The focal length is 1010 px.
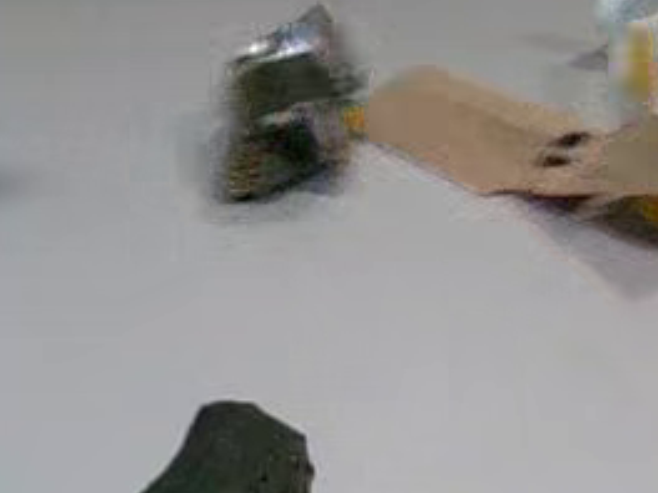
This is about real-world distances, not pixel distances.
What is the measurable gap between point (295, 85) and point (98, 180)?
0.238ft

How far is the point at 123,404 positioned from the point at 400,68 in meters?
0.284

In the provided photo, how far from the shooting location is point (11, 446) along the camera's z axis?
0.734 ft

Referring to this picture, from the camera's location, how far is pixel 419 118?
15.54 inches

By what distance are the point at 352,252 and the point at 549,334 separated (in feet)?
0.229

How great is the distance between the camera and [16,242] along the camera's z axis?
311mm

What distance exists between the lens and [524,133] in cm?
36.8

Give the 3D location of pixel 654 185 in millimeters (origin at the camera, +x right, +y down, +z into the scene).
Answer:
(97, -19, 299)

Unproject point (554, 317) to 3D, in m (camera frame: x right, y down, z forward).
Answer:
(0.063, 0.020, 0.281)

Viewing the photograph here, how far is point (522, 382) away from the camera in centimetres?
25.2

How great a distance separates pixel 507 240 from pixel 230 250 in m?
0.087

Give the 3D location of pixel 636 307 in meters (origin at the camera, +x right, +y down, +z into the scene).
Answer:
(0.089, 0.017, 0.287)

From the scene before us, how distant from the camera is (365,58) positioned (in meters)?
0.492

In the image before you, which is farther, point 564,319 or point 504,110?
point 504,110

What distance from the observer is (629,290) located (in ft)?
0.970

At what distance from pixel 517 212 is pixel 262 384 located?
13.3 cm

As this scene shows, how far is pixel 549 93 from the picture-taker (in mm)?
459

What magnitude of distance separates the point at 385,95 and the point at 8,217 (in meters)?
0.155

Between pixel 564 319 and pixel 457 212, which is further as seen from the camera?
pixel 457 212

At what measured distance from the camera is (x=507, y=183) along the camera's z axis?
0.354 metres
